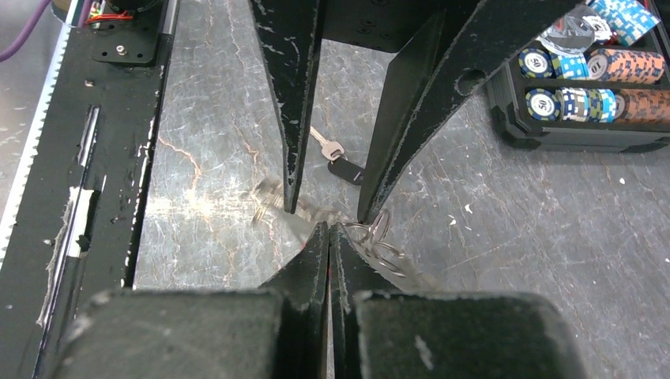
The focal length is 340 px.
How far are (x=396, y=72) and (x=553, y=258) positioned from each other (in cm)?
34.2

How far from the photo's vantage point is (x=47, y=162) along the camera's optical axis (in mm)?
358

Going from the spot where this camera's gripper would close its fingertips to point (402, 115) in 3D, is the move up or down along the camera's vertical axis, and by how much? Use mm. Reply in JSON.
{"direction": "up", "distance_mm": 42}

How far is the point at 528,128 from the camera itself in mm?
358

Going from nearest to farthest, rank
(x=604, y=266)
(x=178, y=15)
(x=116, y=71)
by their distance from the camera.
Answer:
(x=604, y=266), (x=116, y=71), (x=178, y=15)

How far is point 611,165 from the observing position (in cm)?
41.6

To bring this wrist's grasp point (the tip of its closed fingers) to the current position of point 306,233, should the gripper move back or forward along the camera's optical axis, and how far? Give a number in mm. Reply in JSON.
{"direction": "forward", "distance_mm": 210}

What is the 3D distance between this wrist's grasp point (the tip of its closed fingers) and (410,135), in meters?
0.06

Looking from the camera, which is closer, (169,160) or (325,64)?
(169,160)

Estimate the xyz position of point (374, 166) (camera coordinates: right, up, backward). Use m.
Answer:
(0.017, 0.010, -0.143)

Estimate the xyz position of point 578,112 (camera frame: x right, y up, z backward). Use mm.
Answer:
(262, 83, -361)

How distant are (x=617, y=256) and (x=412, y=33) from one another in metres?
0.40

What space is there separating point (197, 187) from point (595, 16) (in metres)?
0.50

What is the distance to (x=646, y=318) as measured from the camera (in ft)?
1.18

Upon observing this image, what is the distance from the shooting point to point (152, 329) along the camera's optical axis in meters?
0.03

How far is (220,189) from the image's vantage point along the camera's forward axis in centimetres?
36.7

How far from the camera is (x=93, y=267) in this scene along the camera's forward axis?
1.089 ft

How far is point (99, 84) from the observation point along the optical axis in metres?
0.39

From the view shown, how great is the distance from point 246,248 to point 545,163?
0.36 meters

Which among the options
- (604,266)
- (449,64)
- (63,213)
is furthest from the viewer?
(604,266)

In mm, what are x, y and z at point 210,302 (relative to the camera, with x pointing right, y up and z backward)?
(-12, -11, -33)

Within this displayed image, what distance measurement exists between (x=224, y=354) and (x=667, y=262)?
0.53 m

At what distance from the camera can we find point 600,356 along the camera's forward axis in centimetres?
34.4

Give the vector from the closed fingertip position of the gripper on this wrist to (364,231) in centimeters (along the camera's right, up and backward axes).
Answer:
(3.5, -2.7, -21.6)

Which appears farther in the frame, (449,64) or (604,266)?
(604,266)

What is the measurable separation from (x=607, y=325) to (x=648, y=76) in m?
0.28

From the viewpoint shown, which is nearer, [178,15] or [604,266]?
[604,266]
